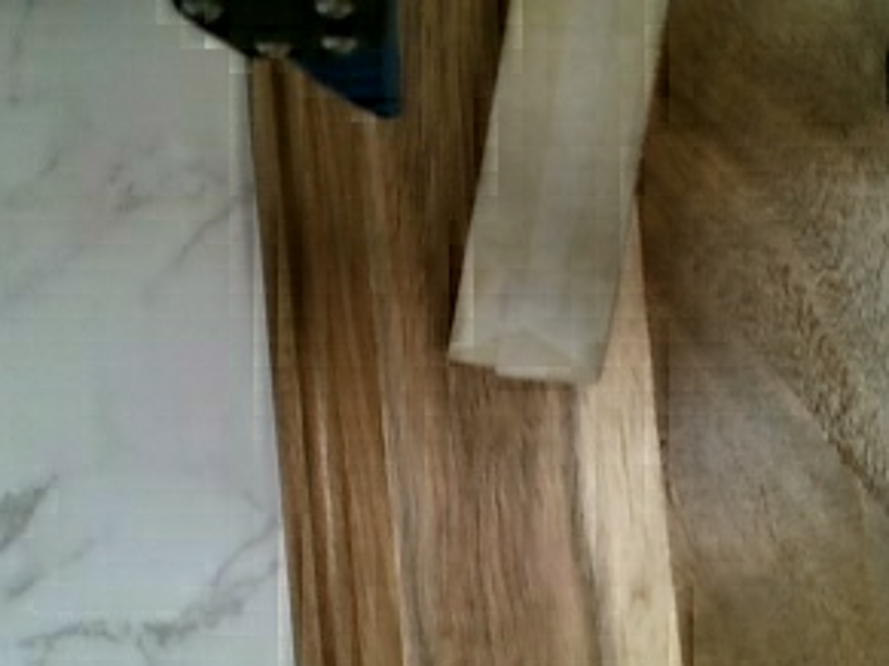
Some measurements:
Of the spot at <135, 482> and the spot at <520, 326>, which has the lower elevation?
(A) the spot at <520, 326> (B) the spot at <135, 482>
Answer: (B) the spot at <135, 482>
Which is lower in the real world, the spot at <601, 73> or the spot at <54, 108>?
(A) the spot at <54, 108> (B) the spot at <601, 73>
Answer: (A) the spot at <54, 108>
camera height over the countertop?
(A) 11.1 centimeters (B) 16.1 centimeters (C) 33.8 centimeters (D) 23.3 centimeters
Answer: (D) 23.3 centimeters
